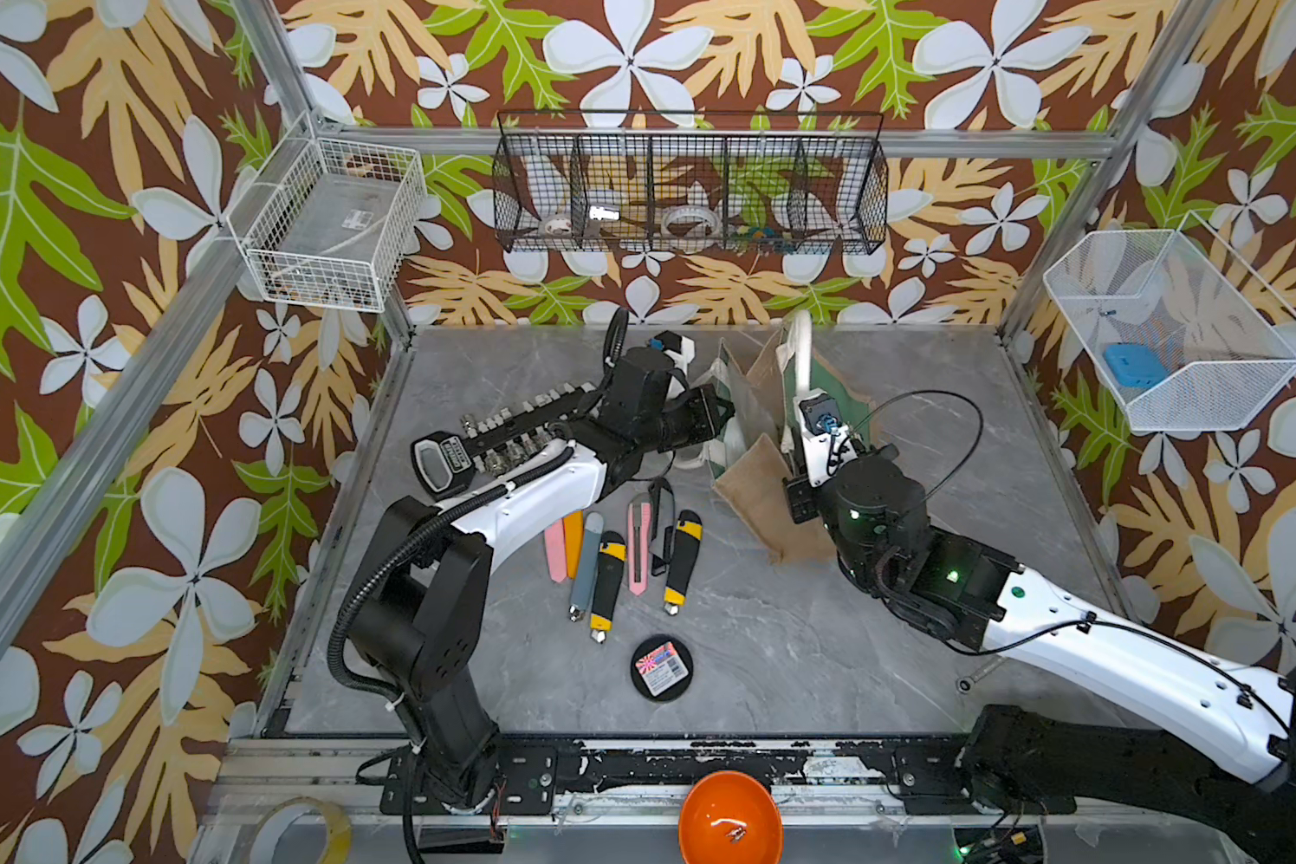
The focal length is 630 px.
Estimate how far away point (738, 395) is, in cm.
91.3
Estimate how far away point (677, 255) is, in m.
1.134
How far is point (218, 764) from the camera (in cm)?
76.5
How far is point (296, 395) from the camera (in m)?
0.930
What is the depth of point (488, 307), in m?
1.229
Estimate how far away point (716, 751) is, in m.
0.786
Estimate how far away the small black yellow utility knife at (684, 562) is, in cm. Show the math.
Physical size ≈ 14.9 cm
Endpoints: (676, 613), (691, 510)
Size in the image = √((691 − 676)² + (613 − 510)²) = 104 px
Depth = focal length × physical size ÷ size in the image = 630 × 14.9 ÷ 104 = 90.3 cm
